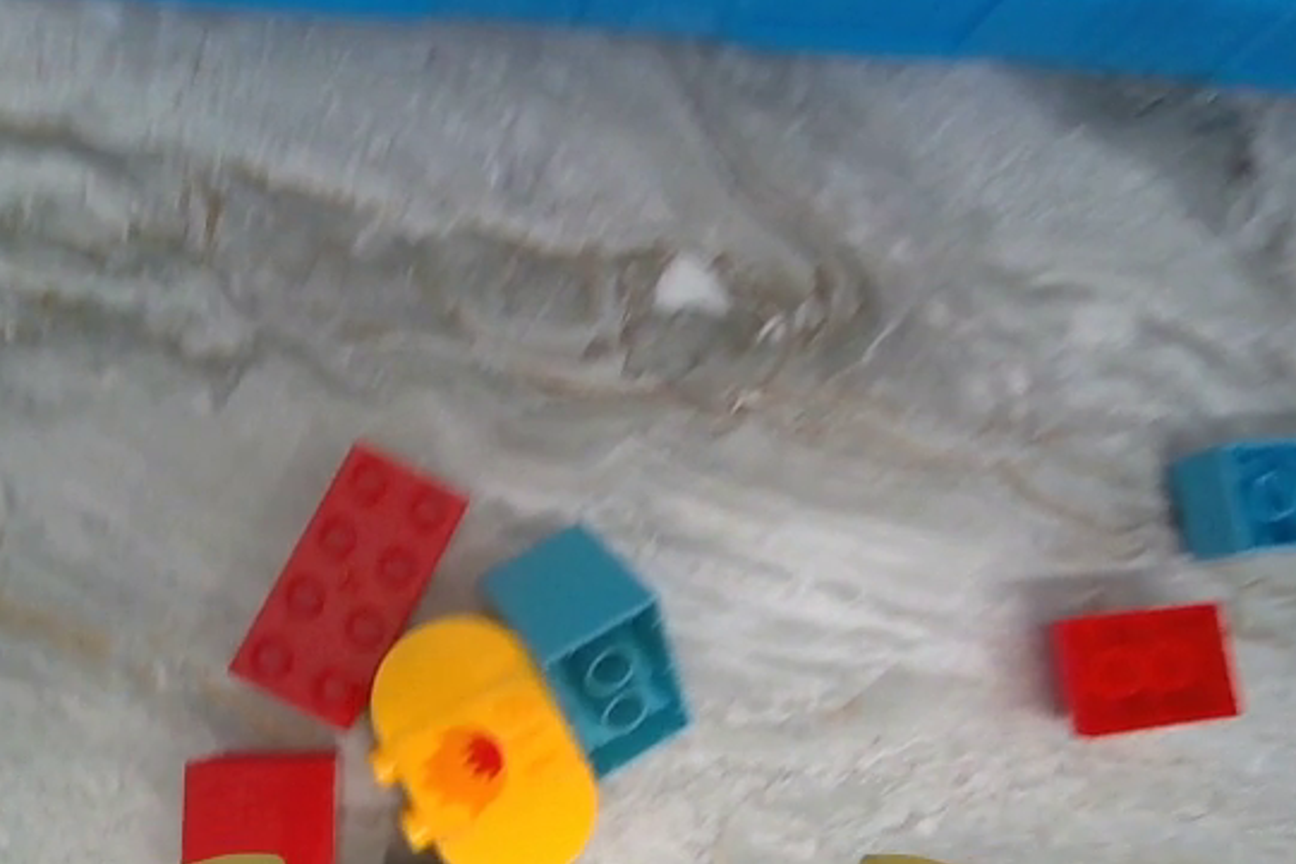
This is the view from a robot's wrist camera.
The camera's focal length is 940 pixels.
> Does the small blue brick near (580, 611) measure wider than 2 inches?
no
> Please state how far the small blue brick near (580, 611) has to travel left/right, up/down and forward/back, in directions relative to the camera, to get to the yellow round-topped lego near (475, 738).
1 inch left; 1 inch down; 0 inches back
